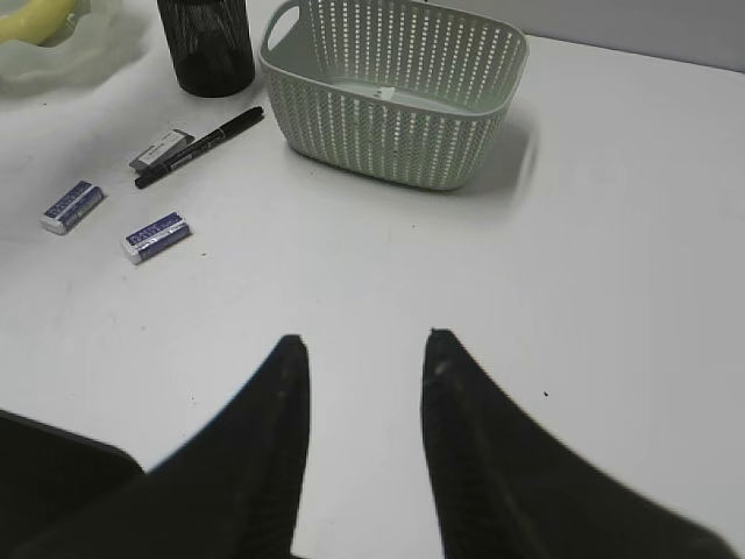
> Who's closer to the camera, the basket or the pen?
The basket.
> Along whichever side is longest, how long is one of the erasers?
About 4.7 centimeters.
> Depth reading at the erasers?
About 43.1 centimeters.
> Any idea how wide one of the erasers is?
About 2.1 centimeters.
